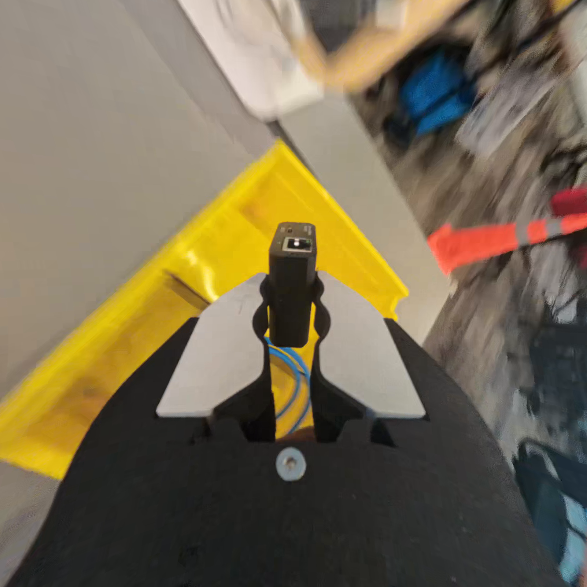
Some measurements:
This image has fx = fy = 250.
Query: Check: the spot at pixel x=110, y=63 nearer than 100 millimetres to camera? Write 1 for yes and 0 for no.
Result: 0
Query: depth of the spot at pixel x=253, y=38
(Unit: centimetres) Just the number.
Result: 31.9
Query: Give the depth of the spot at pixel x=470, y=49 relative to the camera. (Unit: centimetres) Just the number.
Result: 148.5
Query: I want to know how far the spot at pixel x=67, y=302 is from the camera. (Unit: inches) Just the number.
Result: 8.4
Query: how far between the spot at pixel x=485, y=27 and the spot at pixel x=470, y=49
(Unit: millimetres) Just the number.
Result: 1738
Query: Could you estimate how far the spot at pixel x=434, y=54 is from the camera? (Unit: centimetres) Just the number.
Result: 142.3
